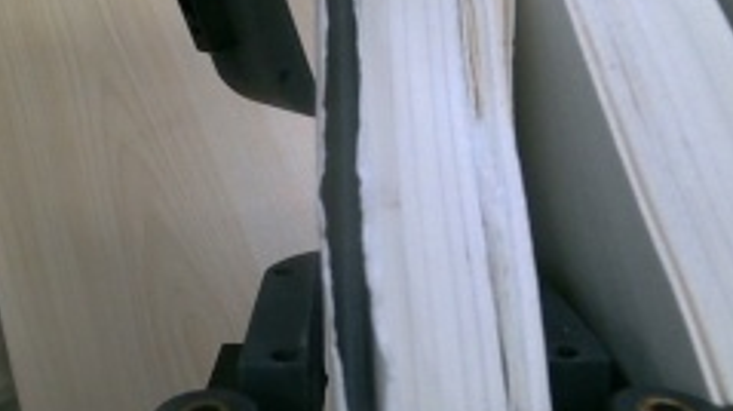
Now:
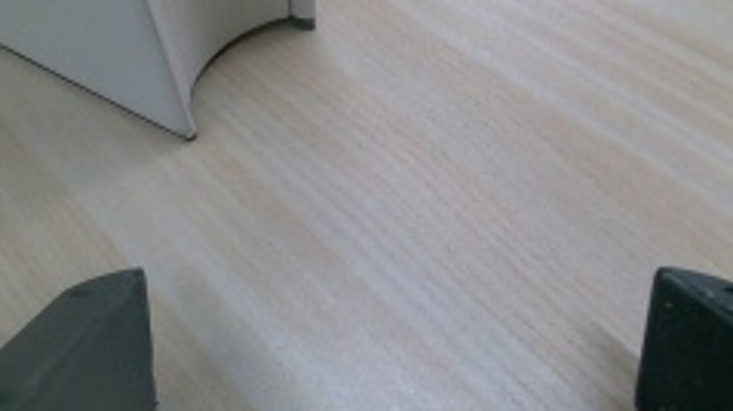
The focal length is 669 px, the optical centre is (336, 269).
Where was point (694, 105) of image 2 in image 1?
out of view
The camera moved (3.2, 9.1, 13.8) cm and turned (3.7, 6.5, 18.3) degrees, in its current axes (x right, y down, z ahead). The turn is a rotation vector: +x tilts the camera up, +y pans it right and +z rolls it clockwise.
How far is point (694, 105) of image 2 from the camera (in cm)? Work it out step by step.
Match in image 1: out of view, so can't triangulate
Depth ~ 13.3 cm
